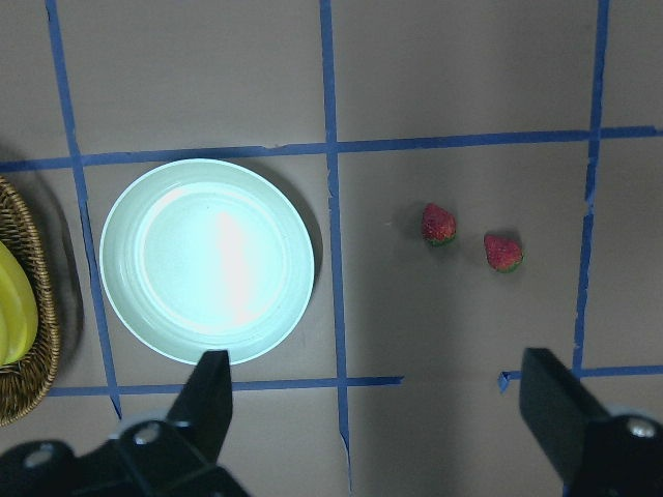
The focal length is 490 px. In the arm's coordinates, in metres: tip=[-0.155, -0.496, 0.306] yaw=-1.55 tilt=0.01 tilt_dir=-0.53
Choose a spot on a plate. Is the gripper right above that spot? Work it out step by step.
Plate: pixel (205, 254)
Where the gripper would land: (357, 223)
Error right in the image ~ -0.145 m
Error up in the image ~ -0.025 m
Image right, in the arm's axes = (cos(yaw), sin(yaw)) = (cos(-1.55), sin(-1.55)) = (0.021, -1.000)
Image up, in the arm's axes = (-sin(yaw), cos(yaw)) = (1.000, 0.021)
Move = error right * image right + error up * image up = -0.145 * (0.021, -1.000) + (-0.025) * (1.000, 0.021) = (-0.028, 0.144) m
Target = tip + move = (-0.155, -0.496) + (-0.028, 0.144) = (-0.183, -0.352) m
Length of the move = sqrt((-0.028)**2 + 0.144**2) = 0.147 m
Lined up (within 0.02 m)? 0.147 >= 0.02, so no
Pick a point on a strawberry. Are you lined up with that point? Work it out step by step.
Strawberry: pixel (438, 223)
Where the gripper would land: (357, 223)
Error right in the image ~ 0.071 m
Error up in the image ~ 0.004 m
Image right, in the arm's axes = (cos(yaw), sin(yaw)) = (cos(-1.55), sin(-1.55)) = (0.021, -1.000)
Image up, in the arm's axes = (-sin(yaw), cos(yaw)) = (1.000, 0.021)
Move = error right * image right + error up * image up = 0.071 * (0.021, -1.000) + 0.004 * (1.000, 0.021) = (0.005, -0.071) m
Target = tip + move = (-0.155, -0.496) + (0.005, -0.071) = (-0.150, -0.567) m
Length of the move = sqrt(0.005**2 + (-0.071)**2) = 0.071 m
Lined up (within 0.02 m)? 0.071 >= 0.02, so no
